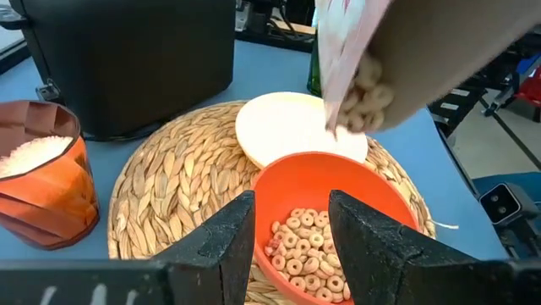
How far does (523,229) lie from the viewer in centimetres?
32.3

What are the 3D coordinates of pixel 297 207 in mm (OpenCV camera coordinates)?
(27, 55, 292)

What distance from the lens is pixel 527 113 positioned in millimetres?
2620

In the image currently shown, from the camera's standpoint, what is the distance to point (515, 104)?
2674 millimetres

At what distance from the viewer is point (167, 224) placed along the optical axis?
10.81 inches

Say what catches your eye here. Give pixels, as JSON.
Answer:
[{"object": "small red bowl", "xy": [325, 215]}]

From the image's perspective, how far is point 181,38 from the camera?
338 mm

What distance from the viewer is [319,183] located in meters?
0.290

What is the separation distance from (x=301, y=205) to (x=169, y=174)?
6.13 inches

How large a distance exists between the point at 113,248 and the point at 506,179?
2.472 feet

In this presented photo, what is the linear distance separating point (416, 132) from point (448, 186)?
120 millimetres

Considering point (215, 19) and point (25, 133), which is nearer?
point (25, 133)

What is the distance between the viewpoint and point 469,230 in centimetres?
33.9

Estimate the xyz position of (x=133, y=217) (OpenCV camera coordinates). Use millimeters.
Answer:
(-139, 62, 273)

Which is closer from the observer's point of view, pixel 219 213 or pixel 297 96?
pixel 219 213

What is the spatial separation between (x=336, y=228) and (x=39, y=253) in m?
0.281

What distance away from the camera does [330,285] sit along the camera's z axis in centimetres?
22.9

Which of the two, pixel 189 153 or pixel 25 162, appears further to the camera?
pixel 189 153
